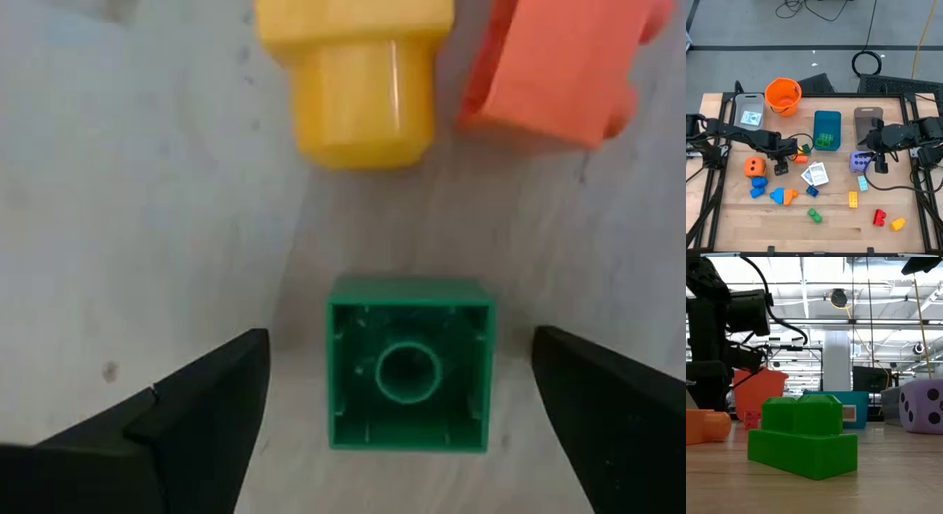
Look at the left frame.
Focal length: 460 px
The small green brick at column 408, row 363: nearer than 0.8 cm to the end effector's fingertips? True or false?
False
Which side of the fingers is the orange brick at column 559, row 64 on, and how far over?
0.8 in to the right
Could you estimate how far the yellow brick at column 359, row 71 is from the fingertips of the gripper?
2.5 in
